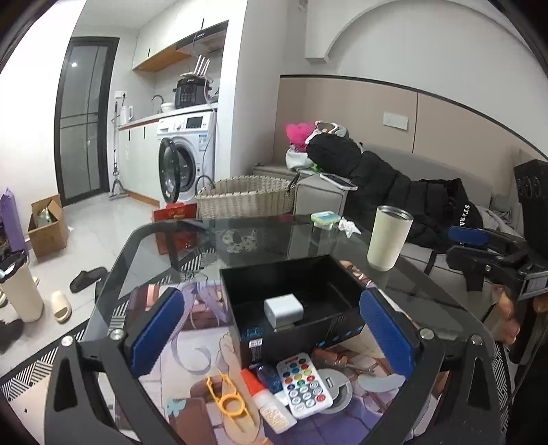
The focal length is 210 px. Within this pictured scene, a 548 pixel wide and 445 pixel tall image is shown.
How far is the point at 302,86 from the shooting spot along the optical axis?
4.289ft

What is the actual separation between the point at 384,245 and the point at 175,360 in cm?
41.9

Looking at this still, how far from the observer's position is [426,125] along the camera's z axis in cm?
98.8

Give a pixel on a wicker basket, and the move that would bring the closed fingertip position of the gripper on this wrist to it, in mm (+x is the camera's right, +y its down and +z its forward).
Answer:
(245, 195), offset (-122, -180, 799)

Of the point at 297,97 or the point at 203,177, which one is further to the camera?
the point at 297,97

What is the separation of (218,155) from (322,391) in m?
1.27

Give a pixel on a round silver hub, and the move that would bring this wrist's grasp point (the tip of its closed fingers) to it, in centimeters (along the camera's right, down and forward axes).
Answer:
(337,390), offset (7.0, 13.9, 3.6)

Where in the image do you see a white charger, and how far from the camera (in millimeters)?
[284, 310], 265 millimeters

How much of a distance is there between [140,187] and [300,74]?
6.261 feet

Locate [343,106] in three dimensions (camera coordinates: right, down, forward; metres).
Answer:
(0.491, -0.845, 1.231)

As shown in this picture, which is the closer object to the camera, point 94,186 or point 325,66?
point 325,66

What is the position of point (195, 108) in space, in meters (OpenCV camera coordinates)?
(-0.524, -0.806, 1.187)

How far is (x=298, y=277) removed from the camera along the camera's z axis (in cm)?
32.1

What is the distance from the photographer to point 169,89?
1.93 m

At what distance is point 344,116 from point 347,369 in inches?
57.69

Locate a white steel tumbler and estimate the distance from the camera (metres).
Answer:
(390, 237), 0.378 metres

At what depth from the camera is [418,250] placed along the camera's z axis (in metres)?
0.70

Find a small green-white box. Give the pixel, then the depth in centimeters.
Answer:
(325, 218), 57.5 centimeters

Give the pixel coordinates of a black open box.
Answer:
[294, 294]

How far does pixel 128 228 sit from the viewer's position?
1.43 metres

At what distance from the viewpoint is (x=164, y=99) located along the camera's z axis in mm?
2013

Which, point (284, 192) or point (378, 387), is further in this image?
point (284, 192)

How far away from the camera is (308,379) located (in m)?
0.17
